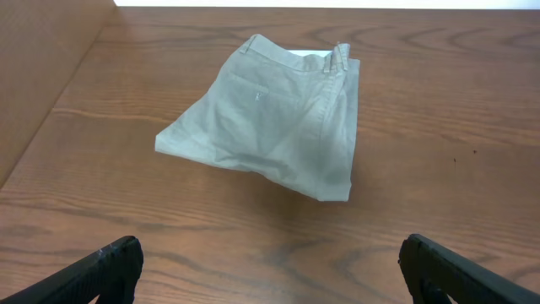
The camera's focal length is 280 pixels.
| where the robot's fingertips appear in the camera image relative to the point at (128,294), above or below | above |
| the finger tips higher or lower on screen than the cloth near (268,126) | lower |
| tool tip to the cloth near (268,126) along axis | 0.357 m |
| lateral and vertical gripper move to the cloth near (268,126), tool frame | left 0.006 m, down 0.090 m |
